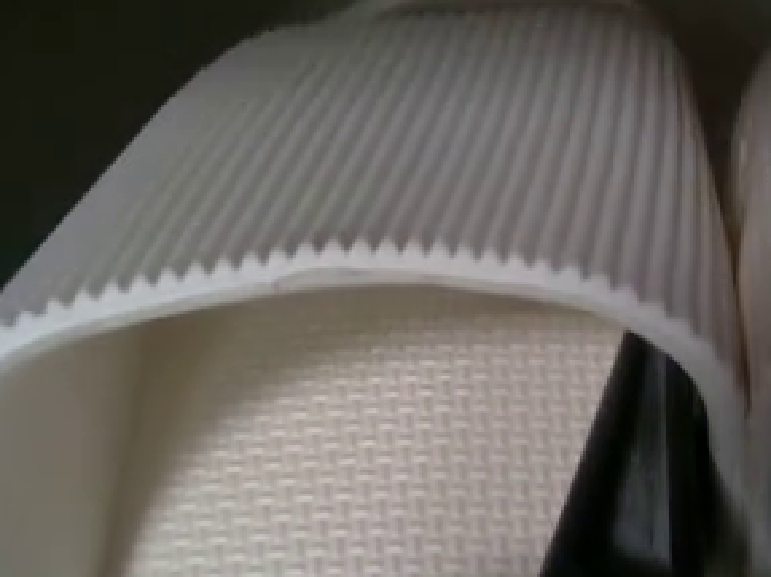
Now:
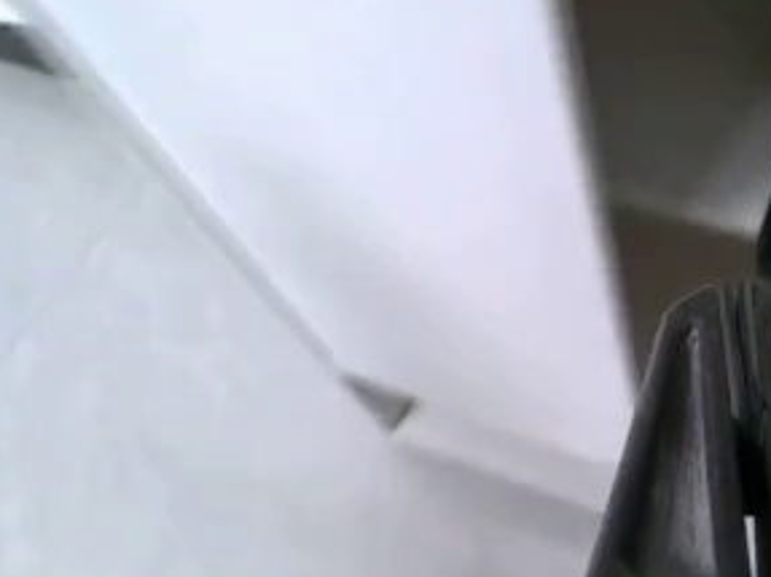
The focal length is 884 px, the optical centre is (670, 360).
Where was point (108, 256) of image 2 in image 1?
out of view
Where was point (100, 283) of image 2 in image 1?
out of view
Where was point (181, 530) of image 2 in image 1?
out of view
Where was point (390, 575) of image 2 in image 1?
out of view
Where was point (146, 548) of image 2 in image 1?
out of view
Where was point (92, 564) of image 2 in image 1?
out of view
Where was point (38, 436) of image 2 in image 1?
out of view
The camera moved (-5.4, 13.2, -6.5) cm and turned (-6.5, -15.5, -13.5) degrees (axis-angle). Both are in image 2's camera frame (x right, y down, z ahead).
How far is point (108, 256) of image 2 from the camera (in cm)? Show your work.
Same point in image 1: out of view, so can't triangulate
Depth ≈ 94.5 cm
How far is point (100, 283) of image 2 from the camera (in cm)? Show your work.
Same point in image 1: out of view, so can't triangulate
Depth ≈ 93.4 cm
